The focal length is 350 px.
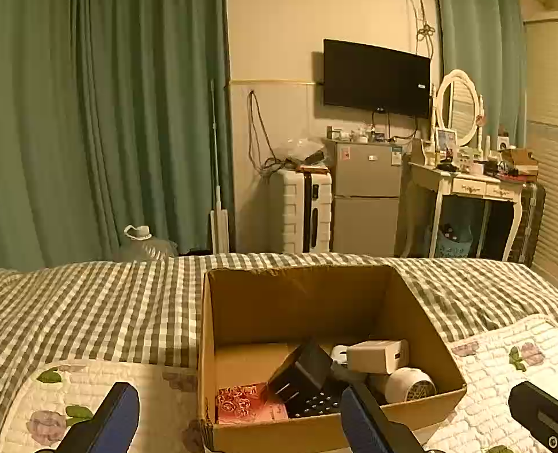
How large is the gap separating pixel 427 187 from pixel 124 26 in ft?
6.907

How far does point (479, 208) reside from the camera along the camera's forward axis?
2.290 metres

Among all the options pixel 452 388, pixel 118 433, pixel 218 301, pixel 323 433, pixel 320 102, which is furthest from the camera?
pixel 320 102

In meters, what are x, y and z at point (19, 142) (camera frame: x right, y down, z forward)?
(-1.073, -0.424, 1.191)

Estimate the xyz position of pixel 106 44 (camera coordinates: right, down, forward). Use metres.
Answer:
(-1.027, -1.222, 1.855)

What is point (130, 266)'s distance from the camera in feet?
1.907

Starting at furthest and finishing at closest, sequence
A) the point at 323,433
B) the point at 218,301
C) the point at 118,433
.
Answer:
1. the point at 218,301
2. the point at 323,433
3. the point at 118,433

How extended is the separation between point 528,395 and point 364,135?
6.393 ft

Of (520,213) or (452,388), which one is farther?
(520,213)

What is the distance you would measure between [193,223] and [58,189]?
36.45 inches

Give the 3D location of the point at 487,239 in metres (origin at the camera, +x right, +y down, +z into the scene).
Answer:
(1.553, 0.023, 2.314)

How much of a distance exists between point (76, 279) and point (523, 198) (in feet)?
8.280

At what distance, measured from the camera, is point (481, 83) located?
2.081 meters

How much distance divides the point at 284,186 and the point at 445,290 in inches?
52.51

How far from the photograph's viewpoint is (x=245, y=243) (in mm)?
2346

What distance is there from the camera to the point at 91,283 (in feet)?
1.654

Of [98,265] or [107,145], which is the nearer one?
[98,265]

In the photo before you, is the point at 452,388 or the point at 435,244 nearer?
the point at 452,388

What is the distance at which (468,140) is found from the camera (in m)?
2.164

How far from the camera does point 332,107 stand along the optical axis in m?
2.121

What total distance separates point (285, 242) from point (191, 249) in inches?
29.81

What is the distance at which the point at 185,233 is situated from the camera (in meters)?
2.275

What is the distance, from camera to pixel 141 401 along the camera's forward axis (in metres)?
0.305
